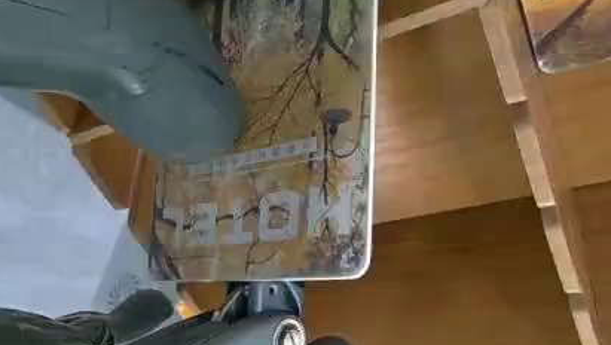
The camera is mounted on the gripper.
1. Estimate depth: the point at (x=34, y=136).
167cm
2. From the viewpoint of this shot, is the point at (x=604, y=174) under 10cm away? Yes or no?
no
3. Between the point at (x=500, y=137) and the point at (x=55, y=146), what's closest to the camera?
the point at (x=500, y=137)
